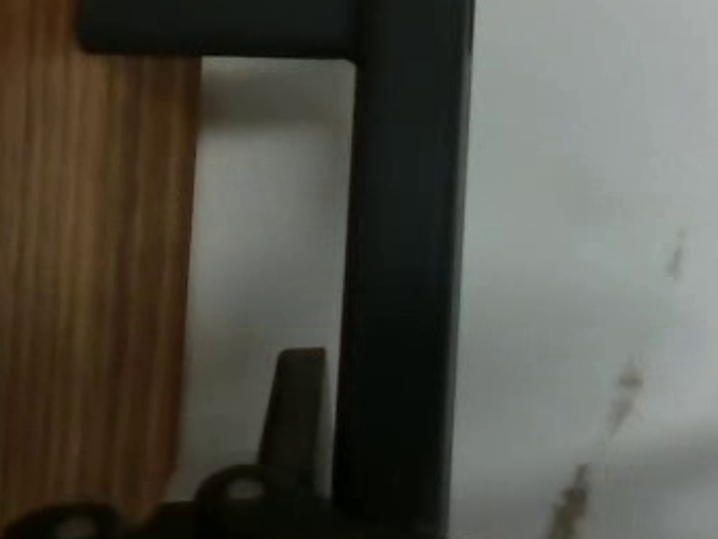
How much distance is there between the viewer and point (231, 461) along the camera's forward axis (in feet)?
0.786

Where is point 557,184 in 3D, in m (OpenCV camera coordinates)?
(0.036, -0.015, 0.231)

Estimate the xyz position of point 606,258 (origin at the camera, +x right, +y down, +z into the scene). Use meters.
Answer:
(0.044, -0.002, 0.229)

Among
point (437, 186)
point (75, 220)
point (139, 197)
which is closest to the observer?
point (437, 186)

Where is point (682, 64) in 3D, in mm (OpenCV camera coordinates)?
(58, -37, 227)

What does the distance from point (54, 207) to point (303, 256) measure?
6.5 centimetres

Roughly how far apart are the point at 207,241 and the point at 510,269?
57mm

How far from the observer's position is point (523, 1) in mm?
234

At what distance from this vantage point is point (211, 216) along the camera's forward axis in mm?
244

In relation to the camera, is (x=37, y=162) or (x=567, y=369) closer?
(x=37, y=162)

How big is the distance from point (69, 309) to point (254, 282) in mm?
56

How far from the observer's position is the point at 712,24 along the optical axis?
0.227 meters

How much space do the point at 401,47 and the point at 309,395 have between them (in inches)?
1.84

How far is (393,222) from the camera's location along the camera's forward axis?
0.165 m

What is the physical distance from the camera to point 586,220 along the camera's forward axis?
23.0 centimetres

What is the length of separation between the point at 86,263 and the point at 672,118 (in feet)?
0.344

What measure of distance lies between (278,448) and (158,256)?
0.290 ft

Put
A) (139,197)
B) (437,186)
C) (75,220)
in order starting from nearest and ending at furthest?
(437,186) → (75,220) → (139,197)

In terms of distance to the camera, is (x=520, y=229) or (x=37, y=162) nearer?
(x=37, y=162)

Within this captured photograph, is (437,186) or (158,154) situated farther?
(158,154)

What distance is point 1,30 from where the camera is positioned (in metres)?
0.163

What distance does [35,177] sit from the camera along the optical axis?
0.176 m

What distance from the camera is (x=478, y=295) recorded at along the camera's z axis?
233 millimetres
